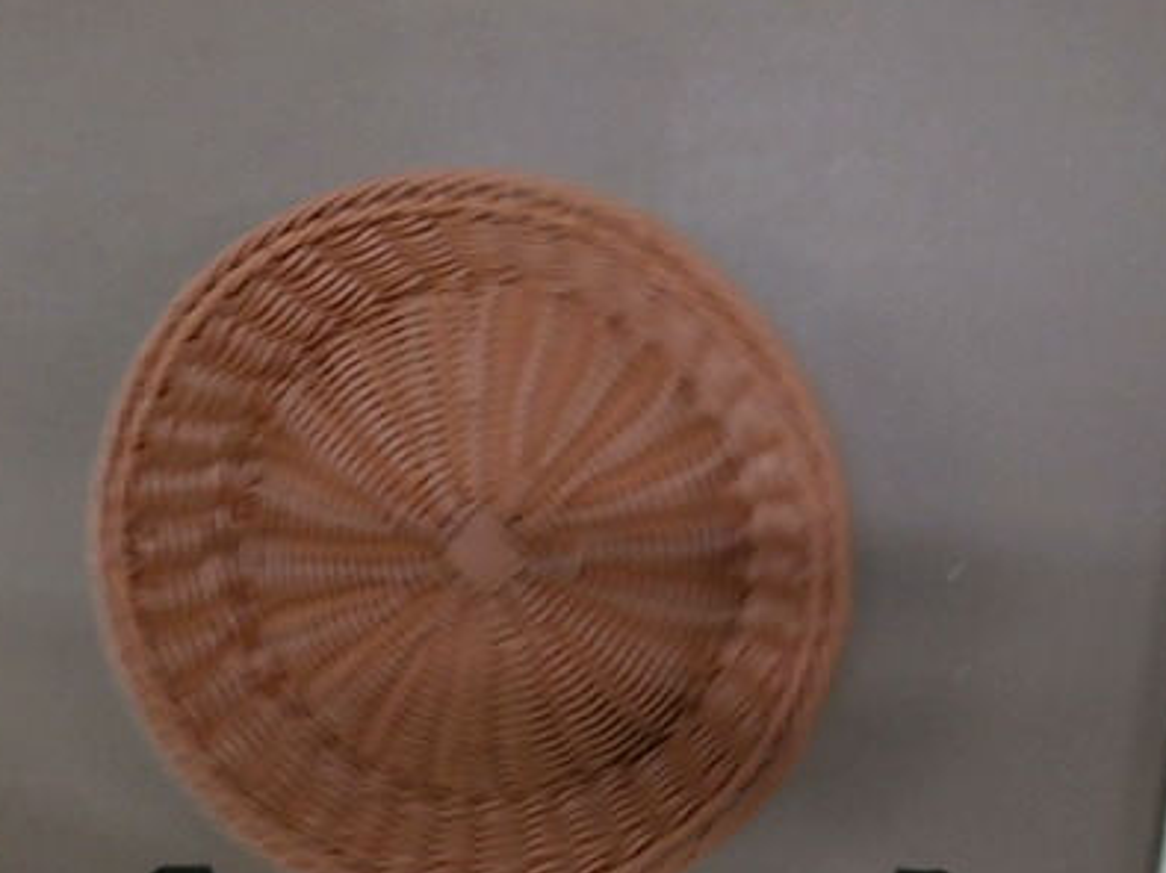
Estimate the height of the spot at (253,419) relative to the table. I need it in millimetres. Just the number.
16

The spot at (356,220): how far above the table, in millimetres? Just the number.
51

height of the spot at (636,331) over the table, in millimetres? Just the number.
16

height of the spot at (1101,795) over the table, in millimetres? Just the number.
0

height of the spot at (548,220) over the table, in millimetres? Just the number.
53

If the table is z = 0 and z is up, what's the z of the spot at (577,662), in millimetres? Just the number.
16

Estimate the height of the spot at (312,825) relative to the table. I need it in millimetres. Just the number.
46

